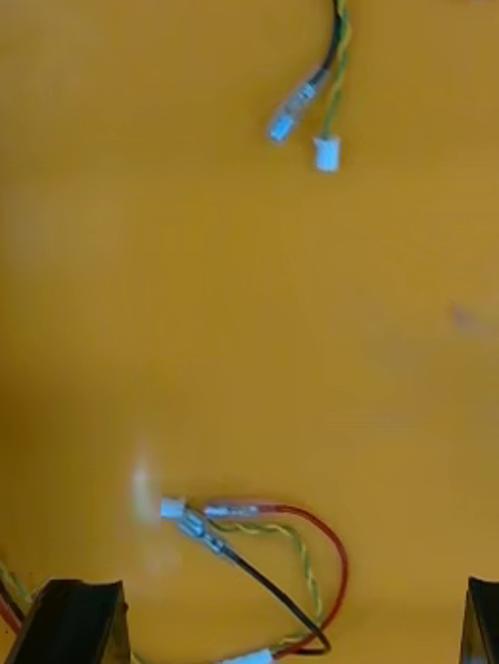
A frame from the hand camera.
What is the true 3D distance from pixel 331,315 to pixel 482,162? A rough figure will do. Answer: roughly 2 in
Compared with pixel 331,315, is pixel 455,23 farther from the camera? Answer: no
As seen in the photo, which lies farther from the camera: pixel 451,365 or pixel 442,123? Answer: pixel 451,365
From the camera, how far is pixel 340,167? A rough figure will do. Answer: roughly 8 in
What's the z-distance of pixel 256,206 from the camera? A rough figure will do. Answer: roughly 8 in
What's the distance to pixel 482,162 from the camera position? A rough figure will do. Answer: roughly 7 in
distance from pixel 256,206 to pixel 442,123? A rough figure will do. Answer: roughly 2 in
